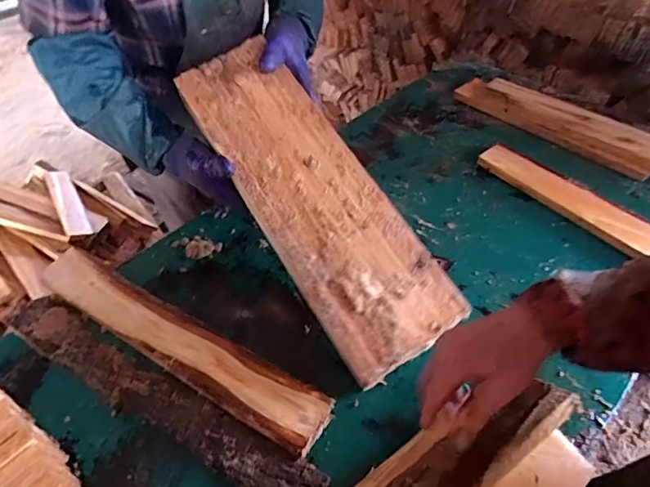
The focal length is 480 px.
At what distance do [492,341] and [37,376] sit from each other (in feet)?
1.936

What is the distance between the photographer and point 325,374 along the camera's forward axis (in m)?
0.615

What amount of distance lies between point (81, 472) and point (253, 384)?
21.2 centimetres

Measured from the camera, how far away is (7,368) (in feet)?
2.099

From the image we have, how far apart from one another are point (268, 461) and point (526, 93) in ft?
2.729

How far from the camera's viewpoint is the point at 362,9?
1.464 metres

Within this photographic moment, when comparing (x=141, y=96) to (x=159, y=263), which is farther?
(x=159, y=263)

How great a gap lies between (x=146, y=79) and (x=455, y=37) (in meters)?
0.827

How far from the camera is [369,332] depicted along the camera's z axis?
21.67 inches

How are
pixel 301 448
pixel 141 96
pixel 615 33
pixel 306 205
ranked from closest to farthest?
1. pixel 301 448
2. pixel 306 205
3. pixel 141 96
4. pixel 615 33

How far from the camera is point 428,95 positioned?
1.066m

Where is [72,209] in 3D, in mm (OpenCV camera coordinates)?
(-779, -105, 1468)

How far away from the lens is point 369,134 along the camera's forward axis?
0.972 meters

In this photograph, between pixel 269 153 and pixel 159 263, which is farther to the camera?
pixel 159 263

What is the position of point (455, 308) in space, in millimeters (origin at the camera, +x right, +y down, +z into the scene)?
(156, 78, 572)

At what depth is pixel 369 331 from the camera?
55.1 cm

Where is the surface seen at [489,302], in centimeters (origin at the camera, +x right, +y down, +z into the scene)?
(23.1, 8.3, 66.8)

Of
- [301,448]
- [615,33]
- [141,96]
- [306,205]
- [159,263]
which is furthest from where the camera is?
[615,33]

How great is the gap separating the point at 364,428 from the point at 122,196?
1.544m

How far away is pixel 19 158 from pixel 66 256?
1834 mm

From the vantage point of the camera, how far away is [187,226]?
0.812m

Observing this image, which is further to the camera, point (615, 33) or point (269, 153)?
point (615, 33)

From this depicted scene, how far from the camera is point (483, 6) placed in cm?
114.7
